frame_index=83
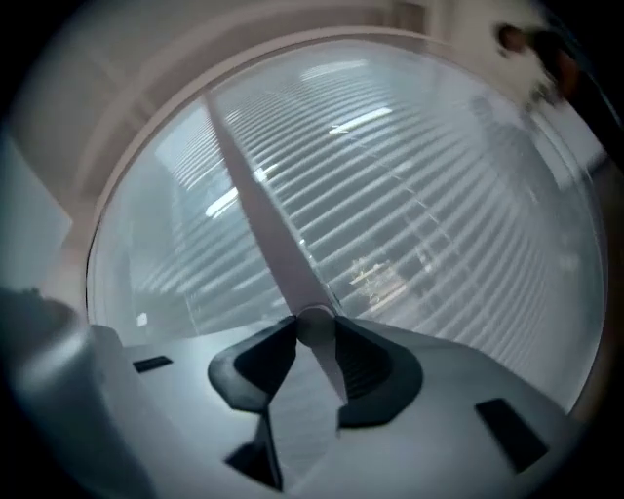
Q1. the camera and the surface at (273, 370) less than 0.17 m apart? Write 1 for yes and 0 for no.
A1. 1

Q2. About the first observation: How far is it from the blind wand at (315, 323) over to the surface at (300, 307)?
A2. 0.017 m

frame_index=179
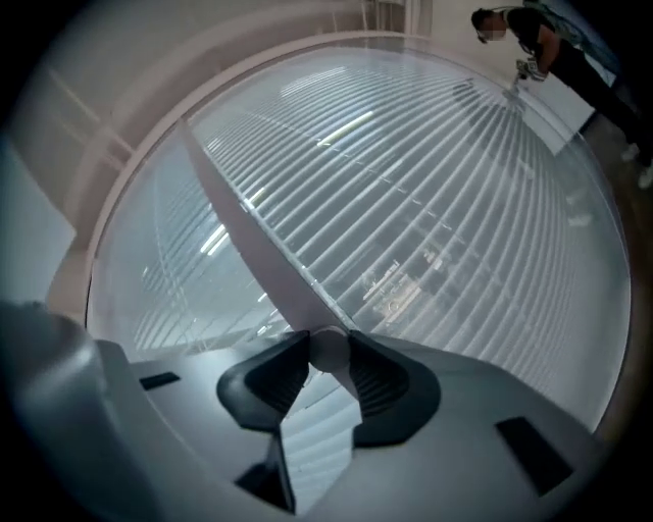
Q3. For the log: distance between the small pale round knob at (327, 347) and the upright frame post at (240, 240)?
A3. 0.123 m

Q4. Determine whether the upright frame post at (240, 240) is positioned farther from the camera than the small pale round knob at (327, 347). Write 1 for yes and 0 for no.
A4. 1

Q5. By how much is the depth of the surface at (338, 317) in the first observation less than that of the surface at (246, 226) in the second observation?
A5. 0.039 m

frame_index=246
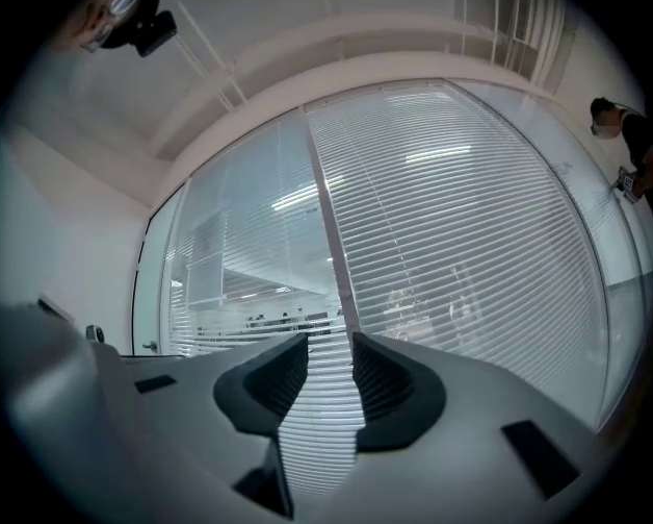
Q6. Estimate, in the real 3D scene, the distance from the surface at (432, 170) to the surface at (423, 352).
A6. 0.545 m

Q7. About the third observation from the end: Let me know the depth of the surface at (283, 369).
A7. 0.085 m

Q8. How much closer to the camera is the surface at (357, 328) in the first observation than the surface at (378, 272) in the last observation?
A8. 0.292 m

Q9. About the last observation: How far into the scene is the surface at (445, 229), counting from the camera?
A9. 0.345 m

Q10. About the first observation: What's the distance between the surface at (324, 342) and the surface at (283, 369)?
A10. 0.036 m

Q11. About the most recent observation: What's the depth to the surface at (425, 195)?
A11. 0.383 m

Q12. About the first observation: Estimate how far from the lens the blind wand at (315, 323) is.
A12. 0.105 m

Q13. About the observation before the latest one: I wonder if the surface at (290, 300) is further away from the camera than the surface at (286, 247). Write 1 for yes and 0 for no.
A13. 0

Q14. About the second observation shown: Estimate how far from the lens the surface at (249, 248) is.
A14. 0.132 m

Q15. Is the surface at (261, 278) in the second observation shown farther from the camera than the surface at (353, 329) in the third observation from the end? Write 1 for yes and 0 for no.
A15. 1

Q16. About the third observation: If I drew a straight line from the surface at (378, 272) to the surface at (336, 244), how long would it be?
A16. 0.131 m

